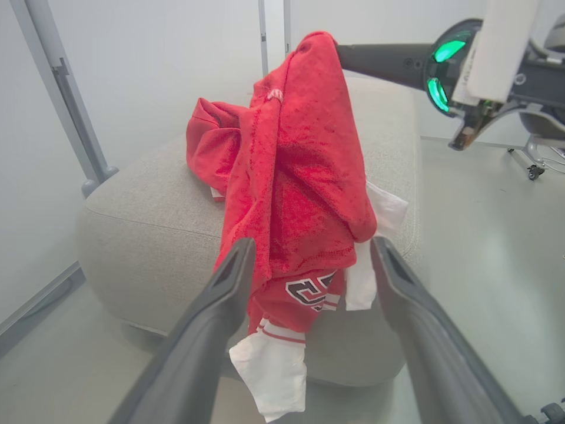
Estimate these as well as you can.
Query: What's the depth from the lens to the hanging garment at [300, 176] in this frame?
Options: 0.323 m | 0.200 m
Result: 0.200 m
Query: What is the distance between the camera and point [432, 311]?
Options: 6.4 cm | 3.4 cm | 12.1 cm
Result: 6.4 cm
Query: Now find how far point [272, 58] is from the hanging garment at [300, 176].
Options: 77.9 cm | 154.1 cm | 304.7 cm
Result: 154.1 cm
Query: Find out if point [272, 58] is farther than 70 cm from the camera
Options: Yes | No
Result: Yes
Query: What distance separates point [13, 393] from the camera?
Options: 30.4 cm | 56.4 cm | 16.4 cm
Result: 56.4 cm
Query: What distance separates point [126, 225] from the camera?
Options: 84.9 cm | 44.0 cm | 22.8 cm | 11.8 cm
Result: 44.0 cm
